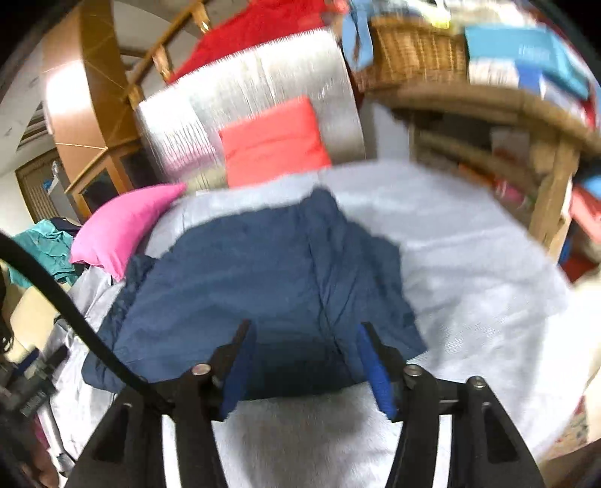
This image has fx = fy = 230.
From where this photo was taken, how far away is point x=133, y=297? Roughly 31.6 centimeters
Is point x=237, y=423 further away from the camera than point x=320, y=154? No
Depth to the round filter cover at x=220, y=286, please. Not found
